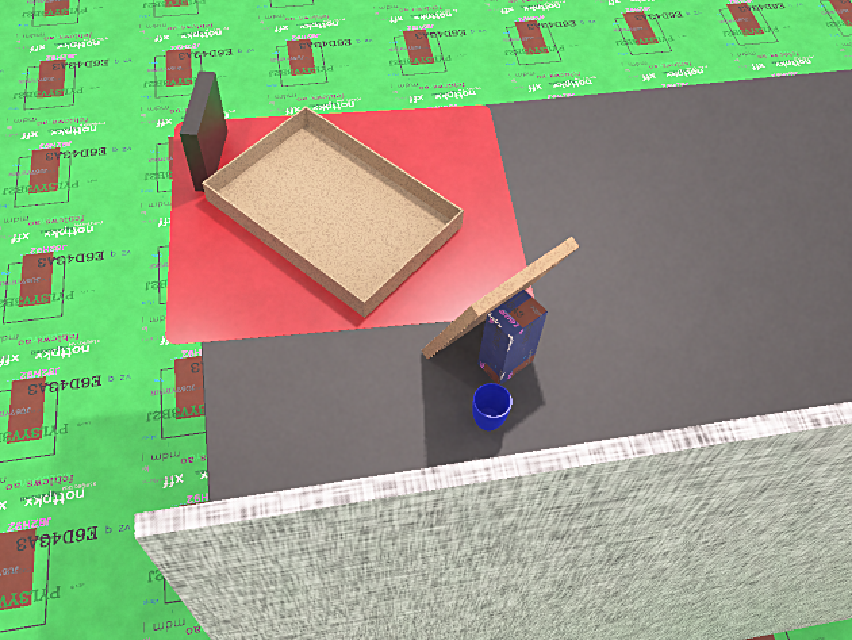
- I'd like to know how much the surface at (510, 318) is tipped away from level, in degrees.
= 0
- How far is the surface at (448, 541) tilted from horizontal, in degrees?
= 90
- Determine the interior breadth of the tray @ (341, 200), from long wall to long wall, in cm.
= 21.3
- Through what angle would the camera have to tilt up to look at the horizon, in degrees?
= 57
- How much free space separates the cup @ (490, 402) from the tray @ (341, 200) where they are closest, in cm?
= 20.3
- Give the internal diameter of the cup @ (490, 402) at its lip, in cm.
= 4.6
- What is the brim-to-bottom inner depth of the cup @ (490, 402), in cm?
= 5.3
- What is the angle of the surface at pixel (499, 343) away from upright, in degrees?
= 0
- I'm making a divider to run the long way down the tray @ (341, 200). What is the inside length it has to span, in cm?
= 31.7
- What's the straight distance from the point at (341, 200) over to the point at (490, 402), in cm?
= 40.5
